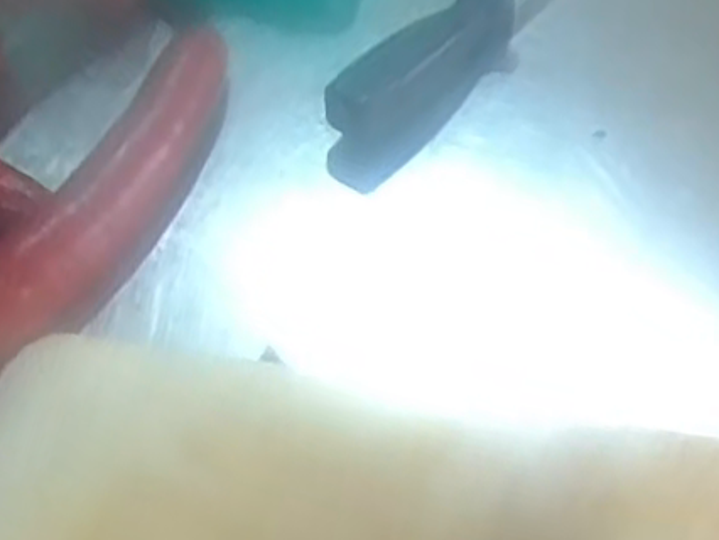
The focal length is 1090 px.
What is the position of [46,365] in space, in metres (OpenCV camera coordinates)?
(-0.123, 0.038, 0.441)

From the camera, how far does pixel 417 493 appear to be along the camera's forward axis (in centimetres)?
39.2

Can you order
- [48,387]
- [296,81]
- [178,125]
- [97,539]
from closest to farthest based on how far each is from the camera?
[97,539]
[48,387]
[178,125]
[296,81]

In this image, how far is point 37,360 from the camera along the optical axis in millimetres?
443

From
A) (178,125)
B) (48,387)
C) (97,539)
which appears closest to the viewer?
(97,539)

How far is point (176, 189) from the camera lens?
0.520 metres

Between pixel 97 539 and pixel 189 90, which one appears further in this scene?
pixel 189 90

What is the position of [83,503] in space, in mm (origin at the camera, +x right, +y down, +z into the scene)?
(-98, 84, 398)

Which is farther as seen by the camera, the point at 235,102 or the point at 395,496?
the point at 235,102

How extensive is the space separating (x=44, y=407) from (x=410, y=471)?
0.470 feet

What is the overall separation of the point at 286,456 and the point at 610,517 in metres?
0.121

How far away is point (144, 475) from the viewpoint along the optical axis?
1.327ft

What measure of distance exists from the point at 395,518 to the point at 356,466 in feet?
0.081

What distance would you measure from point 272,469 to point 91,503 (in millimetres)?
65

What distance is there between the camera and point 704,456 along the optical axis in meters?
0.398

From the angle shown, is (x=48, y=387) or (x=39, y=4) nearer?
(x=48, y=387)

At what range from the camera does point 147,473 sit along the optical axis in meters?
0.405

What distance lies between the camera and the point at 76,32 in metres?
0.585

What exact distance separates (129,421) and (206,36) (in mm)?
228

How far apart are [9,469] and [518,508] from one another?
0.617 feet

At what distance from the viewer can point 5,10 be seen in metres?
0.568

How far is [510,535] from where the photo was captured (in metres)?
0.384

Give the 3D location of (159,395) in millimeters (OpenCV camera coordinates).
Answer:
(-76, 48, 424)
